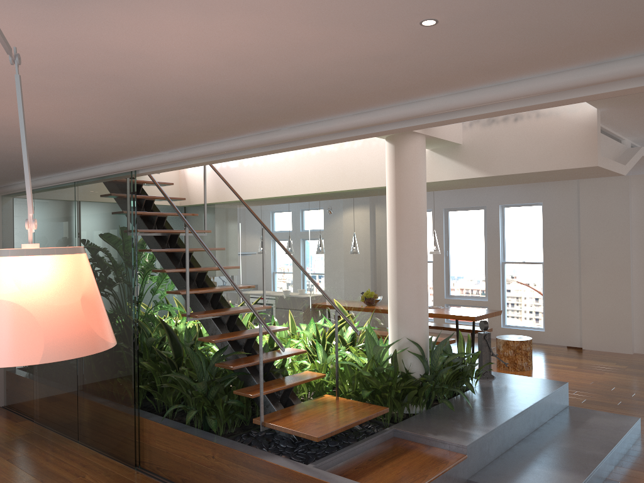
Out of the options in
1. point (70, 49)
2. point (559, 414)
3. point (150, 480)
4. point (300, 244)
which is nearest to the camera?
point (70, 49)

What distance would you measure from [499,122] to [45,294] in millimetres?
4318

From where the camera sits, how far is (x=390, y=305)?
4557 mm

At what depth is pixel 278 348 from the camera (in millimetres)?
4560

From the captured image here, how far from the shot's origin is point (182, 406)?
406cm

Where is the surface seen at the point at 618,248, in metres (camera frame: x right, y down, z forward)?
(4.44, 0.10, 8.36)

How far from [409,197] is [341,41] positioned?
9.07 ft

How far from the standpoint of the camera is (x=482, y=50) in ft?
6.17

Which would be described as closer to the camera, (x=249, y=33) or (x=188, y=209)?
(x=249, y=33)

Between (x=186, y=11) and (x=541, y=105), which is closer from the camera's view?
(x=186, y=11)

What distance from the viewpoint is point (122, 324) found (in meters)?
4.36

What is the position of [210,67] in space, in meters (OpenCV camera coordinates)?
(-0.40, -0.63, 2.02)

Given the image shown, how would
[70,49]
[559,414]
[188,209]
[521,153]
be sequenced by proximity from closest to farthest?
[70,49]
[521,153]
[559,414]
[188,209]

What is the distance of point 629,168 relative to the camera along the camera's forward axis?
504 cm

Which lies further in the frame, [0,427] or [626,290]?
[626,290]

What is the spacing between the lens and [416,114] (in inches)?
99.6

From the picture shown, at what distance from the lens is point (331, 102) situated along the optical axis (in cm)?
255

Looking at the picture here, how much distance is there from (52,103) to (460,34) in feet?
5.88

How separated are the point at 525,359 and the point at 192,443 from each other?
4927mm

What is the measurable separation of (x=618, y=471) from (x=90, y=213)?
459 cm

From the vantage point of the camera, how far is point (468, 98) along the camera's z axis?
234 centimetres

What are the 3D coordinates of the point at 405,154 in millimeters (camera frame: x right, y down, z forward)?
(670, -695, 4451)

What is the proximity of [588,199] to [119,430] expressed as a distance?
293 inches
